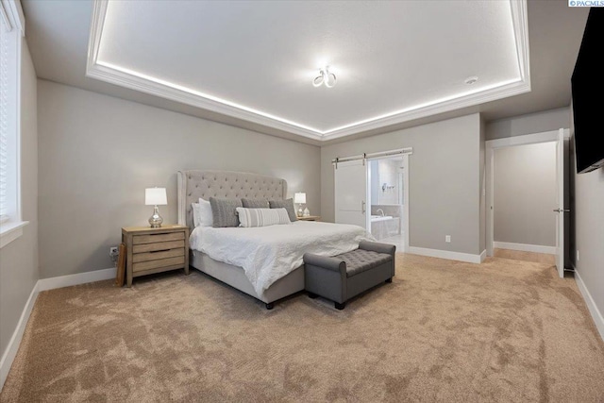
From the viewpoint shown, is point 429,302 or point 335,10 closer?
point 335,10

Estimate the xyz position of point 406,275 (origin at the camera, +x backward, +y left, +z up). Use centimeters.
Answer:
(-354, -141, -99)

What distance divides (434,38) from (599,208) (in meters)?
2.03

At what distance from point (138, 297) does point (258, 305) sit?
51.4 inches

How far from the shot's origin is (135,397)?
4.52ft

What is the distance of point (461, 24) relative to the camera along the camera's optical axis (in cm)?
227

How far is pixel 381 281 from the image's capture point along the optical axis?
2.98 m

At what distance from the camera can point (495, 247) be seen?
5.58 metres

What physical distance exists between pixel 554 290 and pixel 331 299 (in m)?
2.58

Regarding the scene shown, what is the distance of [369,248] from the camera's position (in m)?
3.35

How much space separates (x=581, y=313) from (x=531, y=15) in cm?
253

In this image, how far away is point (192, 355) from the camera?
175 cm

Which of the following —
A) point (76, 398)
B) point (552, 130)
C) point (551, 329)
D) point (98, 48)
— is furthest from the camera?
point (552, 130)

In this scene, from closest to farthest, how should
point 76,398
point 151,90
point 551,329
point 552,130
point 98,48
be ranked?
1. point 76,398
2. point 551,329
3. point 98,48
4. point 151,90
5. point 552,130

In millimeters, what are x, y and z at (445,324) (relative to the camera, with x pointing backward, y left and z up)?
(-2166, -1188, -1013)

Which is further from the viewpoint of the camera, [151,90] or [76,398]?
[151,90]

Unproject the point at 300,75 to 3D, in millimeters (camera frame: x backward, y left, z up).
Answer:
(-3209, 17, 1547)

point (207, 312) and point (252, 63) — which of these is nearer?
point (207, 312)

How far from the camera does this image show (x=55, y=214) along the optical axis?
3025 mm

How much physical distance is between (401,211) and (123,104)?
23.4ft

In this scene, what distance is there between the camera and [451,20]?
7.29 feet

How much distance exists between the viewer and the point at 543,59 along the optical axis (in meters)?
2.55

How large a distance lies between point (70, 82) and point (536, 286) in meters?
5.90
